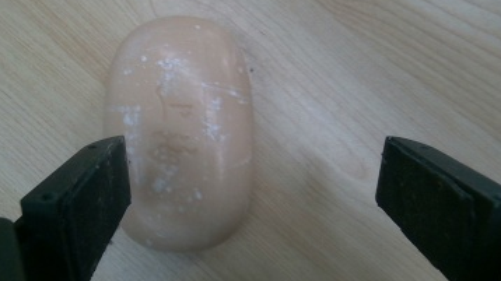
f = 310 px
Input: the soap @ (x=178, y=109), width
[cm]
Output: roughly 5 centimetres
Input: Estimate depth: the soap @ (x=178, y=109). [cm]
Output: roughly 11 centimetres
